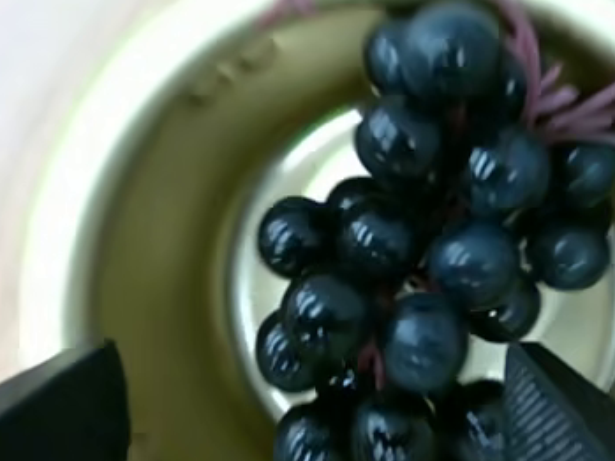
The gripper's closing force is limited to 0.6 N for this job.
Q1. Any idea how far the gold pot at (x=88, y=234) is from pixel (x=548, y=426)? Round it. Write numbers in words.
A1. Four inches.

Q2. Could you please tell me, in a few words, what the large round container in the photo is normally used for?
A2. Cooking or holding food

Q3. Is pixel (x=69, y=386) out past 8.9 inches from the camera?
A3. No.

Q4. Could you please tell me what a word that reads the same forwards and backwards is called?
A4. A word that reads the same forwards and backwards is called a palindrome.

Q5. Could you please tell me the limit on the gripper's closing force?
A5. The gripper's closing force is limited to 0.6 N.

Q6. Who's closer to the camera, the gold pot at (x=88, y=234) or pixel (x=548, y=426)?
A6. Pixel (x=548, y=426).

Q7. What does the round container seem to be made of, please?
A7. It seems to be made of gold-coloured metal.

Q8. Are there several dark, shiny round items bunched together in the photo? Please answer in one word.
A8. Yes

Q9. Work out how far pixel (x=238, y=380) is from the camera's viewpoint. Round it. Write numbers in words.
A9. Eight inches.

